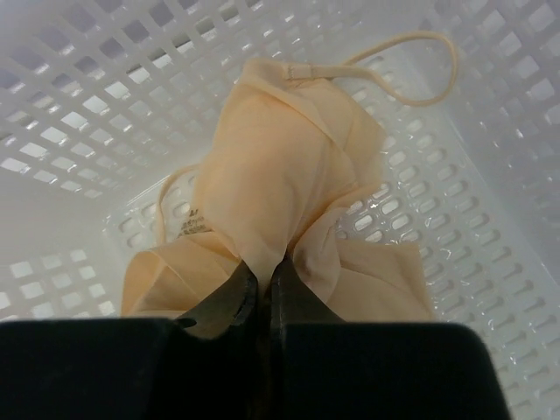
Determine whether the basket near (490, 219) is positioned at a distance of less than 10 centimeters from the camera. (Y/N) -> N
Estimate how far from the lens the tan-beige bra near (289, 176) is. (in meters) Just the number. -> 0.144
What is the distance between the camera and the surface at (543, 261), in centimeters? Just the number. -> 16.6
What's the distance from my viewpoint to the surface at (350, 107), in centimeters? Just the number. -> 17.1
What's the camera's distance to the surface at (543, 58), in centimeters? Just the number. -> 13.3
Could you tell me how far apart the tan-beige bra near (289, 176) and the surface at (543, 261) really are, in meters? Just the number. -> 0.132
